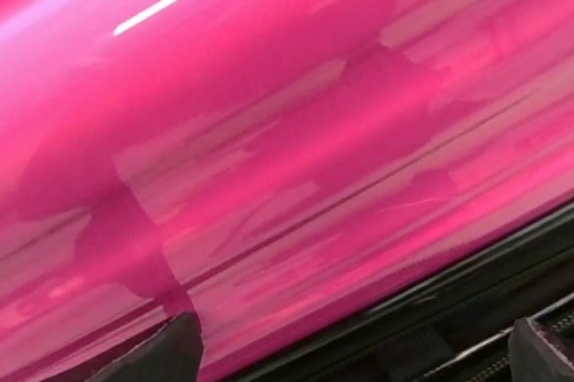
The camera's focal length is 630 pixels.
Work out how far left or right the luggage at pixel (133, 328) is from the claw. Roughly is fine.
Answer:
Best guess: 5 cm to the left.
